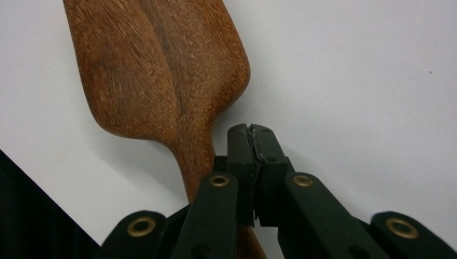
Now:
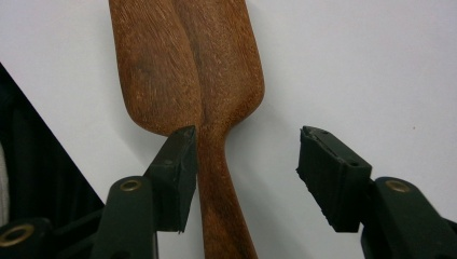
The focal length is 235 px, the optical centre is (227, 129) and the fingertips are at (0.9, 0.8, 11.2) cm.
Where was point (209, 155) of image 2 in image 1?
[193, 151]
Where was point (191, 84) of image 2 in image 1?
[160, 72]
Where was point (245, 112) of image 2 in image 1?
[230, 95]
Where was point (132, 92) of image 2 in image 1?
[95, 94]
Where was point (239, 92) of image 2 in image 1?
[219, 72]
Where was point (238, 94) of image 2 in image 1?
[218, 75]
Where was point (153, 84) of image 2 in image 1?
[117, 80]
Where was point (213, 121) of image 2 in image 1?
[192, 110]
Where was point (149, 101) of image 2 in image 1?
[115, 101]
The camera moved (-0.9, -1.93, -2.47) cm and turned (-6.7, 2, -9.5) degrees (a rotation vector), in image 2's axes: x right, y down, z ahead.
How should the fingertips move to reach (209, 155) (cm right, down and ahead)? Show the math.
Match in image 1: (193, 151)
Lens distortion: small
Without the rotation = (193, 151) rotated by (6.7, -2, 9.5) degrees = (184, 117)
Shift in y = 117 - 155 = -38 px
Pixels from centre = 117 - 129 = -12 px
Depth = (focal length * move down - pixels from centre * move ahead) / shift = (235 * (-1.93) - (-12) * (-2.47)) / (-38) = (-453.55 - 29.64) / (-38) = -483.19 / (-38) = 12.7 cm
Right of the camera = (x - centre x) * depth / focal length = (209 - 227) * 12.7 / 235 = -1.0 cm
Down from the camera = (y - centre y) * depth / focal length = (155 - 129) * 12.7 / 235 = 1.4 cm
From the fingertips = (right, down, depth) - fingertips = (-1.0, 1.4, 12.7) - (0.9, 0.8, 11.2) = (-1.9, 0.6, 1.5) cm
Would closing now pinch that exact spot? maybe
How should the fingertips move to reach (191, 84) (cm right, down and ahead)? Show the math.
Match in image 1: (160, 72)
Lens distortion: small
Without the rotation = (160, 72) rotated by (6.7, -2, 9.5) degrees = (161, 30)
Shift in y = 30 - 84 = -54 px
Pixels from centre = 30 - 129 = -99 px
Depth = (focal length * move down - pixels from centre * move ahead) / shift = (235 * (-1.93) - (-99) * (-2.47)) / (-54) = (-453.55 - 244.53) / (-54) = -698.08 / (-54) = 12.9 cm
Right of the camera = (x - centre x) * depth / focal length = (191 - 227) * 12.9 / 235 = -2.0 cm
Down from the camera = (y - centre y) * depth / focal length = (84 - 129) * 12.9 / 235 = -2.5 cm
From the fingertips = (right, down, depth) - fingertips = (-2.0, -2.5, 12.9) - (0.9, 0.8, 11.2) = (-2.9, -3.3, 1.7) cm
Would closing now pinch that exact spot? no
